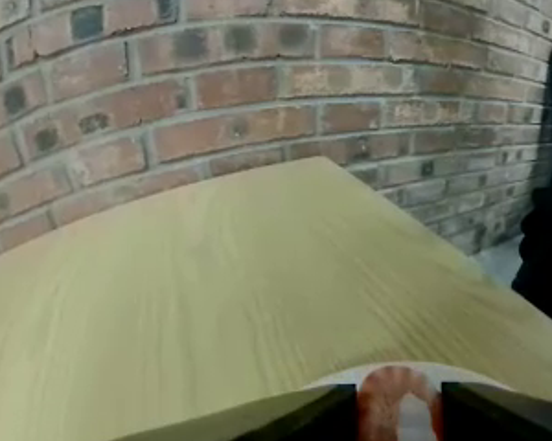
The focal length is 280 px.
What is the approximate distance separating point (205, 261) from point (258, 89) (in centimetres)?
27.1

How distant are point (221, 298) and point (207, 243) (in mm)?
83

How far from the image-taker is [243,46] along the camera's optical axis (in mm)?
373

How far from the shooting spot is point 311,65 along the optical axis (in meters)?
0.399

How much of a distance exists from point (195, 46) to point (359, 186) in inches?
11.20

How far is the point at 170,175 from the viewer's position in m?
0.431

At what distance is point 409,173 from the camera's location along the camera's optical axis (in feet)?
1.708

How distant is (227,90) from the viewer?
0.397m

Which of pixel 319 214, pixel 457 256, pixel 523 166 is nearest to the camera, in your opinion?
pixel 457 256

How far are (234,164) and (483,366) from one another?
1.355 ft

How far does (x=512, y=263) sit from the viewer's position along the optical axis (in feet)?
2.255

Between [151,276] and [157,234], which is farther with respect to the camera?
[157,234]

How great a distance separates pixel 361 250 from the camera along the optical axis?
21.1 centimetres

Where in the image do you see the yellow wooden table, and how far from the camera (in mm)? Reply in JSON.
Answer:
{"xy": [172, 291], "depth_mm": 221}

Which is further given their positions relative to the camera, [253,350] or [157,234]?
[157,234]

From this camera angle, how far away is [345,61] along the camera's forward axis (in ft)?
1.321

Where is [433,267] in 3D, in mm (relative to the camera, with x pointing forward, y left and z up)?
(174, -110, -34)

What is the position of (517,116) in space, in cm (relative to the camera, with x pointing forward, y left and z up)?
(50.5, -57.9, 29.4)
